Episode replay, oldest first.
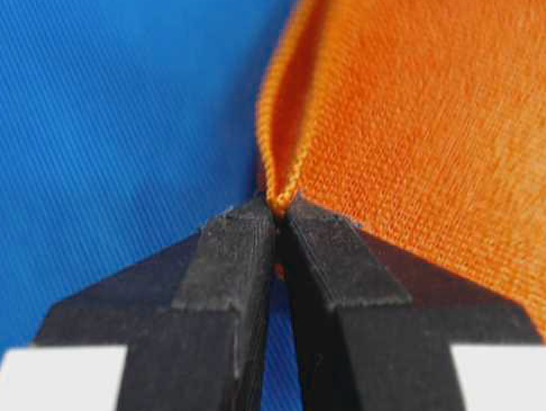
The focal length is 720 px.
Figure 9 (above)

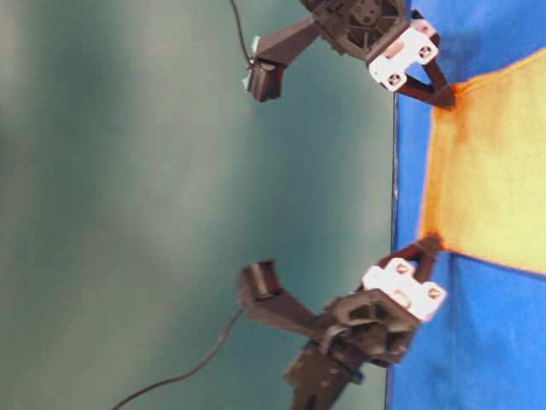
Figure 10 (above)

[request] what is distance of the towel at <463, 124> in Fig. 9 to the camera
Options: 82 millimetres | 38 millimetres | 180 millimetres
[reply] 180 millimetres
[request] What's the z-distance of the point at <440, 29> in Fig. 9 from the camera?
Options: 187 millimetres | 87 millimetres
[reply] 187 millimetres
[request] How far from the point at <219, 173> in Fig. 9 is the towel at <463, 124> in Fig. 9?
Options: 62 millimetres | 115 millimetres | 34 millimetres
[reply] 62 millimetres
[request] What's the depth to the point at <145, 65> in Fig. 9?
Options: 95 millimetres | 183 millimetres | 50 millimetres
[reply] 183 millimetres
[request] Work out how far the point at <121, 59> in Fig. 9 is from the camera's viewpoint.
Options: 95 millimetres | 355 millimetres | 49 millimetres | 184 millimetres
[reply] 184 millimetres
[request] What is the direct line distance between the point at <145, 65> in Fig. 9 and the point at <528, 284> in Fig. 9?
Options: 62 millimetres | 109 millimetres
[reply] 109 millimetres
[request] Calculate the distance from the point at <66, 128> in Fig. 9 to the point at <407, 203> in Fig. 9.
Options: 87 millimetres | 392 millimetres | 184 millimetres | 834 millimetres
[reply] 87 millimetres
